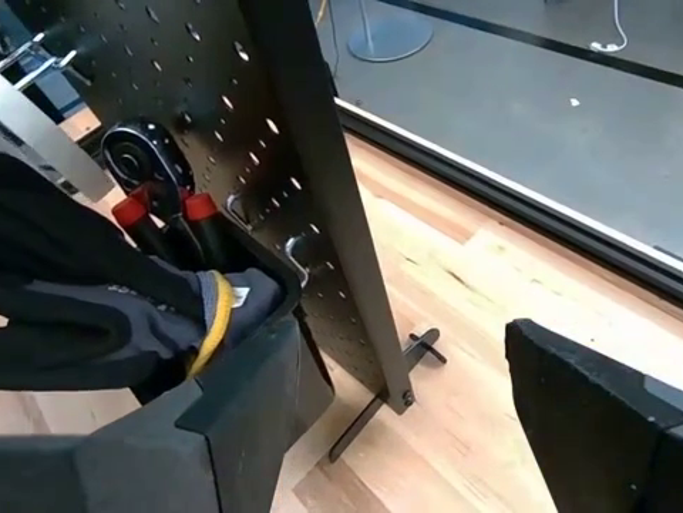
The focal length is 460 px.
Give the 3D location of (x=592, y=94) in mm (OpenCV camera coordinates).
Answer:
(974, -627, 1739)

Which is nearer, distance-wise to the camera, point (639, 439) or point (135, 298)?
point (639, 439)

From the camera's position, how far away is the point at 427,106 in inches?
75.64

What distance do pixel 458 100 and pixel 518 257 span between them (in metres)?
1.637

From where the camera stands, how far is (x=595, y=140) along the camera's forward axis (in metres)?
1.599

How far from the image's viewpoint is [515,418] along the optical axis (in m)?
0.348

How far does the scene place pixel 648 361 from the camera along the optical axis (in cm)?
34.9

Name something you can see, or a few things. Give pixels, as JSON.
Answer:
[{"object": "black glove", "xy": [66, 308]}]

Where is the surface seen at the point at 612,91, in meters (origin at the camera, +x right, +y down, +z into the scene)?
(1.041, -0.632, 1.718)

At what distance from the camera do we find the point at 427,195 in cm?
50.2

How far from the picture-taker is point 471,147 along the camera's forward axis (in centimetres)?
172.4

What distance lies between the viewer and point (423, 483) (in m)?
0.337

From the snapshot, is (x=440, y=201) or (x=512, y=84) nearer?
(x=440, y=201)

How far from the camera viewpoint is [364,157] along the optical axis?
563 millimetres

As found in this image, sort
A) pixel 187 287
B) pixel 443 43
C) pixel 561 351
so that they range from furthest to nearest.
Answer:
pixel 443 43 → pixel 187 287 → pixel 561 351

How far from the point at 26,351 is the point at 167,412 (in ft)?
0.487

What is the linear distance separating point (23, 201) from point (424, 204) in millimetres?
382

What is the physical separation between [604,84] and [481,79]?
47.7 cm
